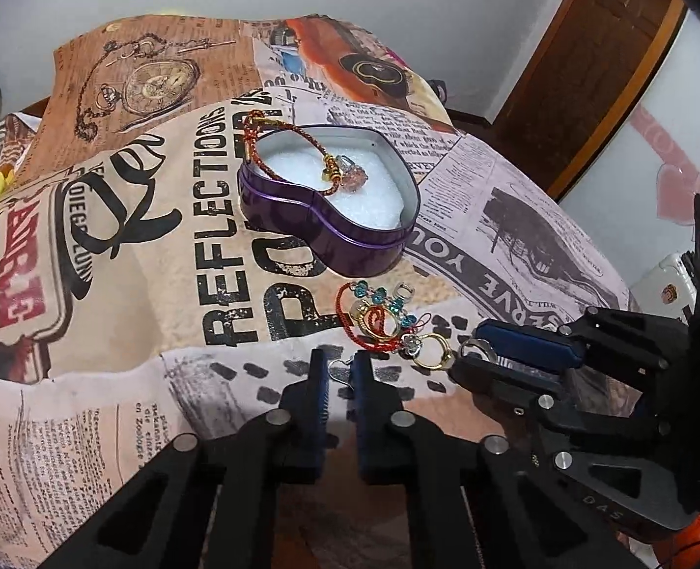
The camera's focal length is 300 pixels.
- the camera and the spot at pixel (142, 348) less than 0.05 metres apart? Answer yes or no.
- no
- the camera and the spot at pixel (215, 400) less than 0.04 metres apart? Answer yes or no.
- no
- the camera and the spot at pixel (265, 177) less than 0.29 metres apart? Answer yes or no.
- yes
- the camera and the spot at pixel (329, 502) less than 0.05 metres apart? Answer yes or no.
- no
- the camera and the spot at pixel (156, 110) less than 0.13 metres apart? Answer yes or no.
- no
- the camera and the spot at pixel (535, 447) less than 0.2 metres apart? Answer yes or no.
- yes
